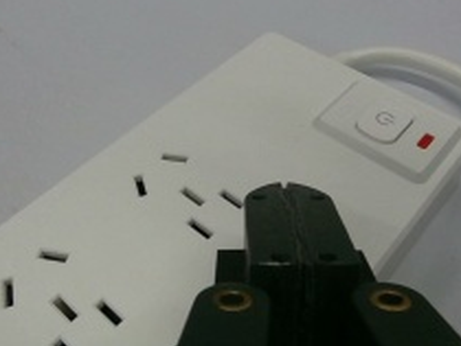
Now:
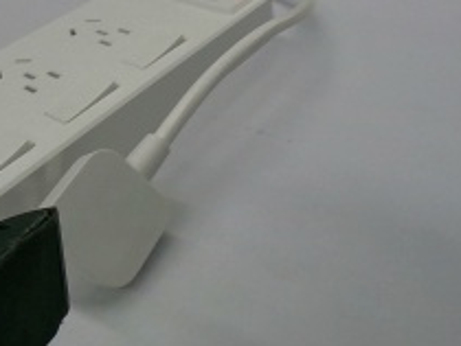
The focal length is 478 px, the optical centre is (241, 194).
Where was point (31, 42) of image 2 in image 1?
[69, 202]
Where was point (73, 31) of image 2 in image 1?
[141, 185]
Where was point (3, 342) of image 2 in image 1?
on the gripper
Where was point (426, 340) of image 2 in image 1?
out of view
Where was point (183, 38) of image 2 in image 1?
hidden
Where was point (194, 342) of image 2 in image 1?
out of view
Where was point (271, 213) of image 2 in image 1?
out of view
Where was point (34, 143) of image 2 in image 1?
out of view
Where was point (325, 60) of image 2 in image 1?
out of view
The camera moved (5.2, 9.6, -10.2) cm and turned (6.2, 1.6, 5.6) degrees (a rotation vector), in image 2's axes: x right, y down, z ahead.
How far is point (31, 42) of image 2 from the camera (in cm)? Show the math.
Same point in image 1: (69, 202)
Lens distortion: small
With the camera's turn undone = (69, 202) rotated by (-6.2, -1.6, -5.6) degrees = (56, 272)
Shift in y = 272 - 42 = 230 px
Pixels from centre = 272 - 194 = 78 px
Depth = (focal length * move down - pixels from centre * move ahead) / shift = (478 * 9.6 - 78 * (-10.2)) / 230 = (4588.8 - (-795.6)) / 230 = 5384.4 / 230 = 23.4 cm
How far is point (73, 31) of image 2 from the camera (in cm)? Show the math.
Same point in image 1: (141, 185)
Lens distortion: small
With the camera's turn undone = (141, 185) rotated by (-6.2, -1.6, -5.6) degrees = (129, 247)
Shift in y = 247 - 31 = 216 px
Pixels from centre = 247 - 194 = 53 px
Depth = (focal length * move down - pixels from centre * move ahead) / shift = (478 * 9.6 - 53 * (-10.2)) / 216 = (4588.8 - (-540.6)) / 216 = 5129.4 / 216 = 23.7 cm
